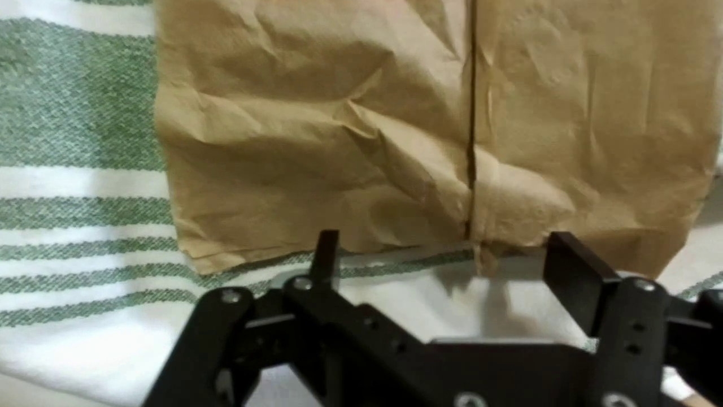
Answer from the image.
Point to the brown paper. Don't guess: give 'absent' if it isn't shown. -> 316,142
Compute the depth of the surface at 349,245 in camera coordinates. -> 0.177 meters
